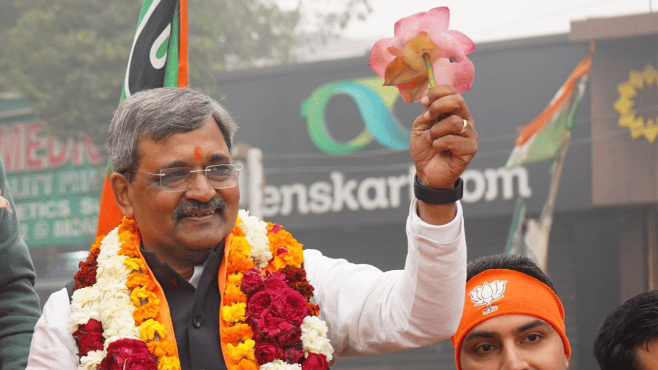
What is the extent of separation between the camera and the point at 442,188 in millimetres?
2035

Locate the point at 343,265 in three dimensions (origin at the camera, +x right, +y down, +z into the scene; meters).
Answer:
(0.04, 0.24, 2.54)

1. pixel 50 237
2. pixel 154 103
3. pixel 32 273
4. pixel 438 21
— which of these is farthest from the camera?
pixel 50 237

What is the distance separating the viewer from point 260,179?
13.6m

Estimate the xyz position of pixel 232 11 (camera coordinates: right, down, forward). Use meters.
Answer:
(-2.02, -3.63, 17.67)

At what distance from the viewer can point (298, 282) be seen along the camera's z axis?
2508mm

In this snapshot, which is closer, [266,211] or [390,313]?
[390,313]

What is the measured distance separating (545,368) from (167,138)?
1385 millimetres

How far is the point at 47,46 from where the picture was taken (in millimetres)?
14820

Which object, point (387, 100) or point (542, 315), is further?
point (387, 100)

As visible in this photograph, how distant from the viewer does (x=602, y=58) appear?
12188 mm

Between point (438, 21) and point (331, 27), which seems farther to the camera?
point (331, 27)

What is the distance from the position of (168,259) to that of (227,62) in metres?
15.3

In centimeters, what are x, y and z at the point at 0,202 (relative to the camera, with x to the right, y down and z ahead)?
(-118, 6, 303)

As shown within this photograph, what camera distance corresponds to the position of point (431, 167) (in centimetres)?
202

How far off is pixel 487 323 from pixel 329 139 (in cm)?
1097

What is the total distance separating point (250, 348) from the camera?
243cm

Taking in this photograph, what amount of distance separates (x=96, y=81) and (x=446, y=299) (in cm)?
1313

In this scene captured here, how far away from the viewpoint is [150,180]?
2539mm

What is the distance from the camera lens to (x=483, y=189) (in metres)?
12.8

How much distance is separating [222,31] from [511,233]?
6362 mm

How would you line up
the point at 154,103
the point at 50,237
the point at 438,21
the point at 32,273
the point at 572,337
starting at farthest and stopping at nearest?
the point at 50,237, the point at 572,337, the point at 32,273, the point at 154,103, the point at 438,21

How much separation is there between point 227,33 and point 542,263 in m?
8.49
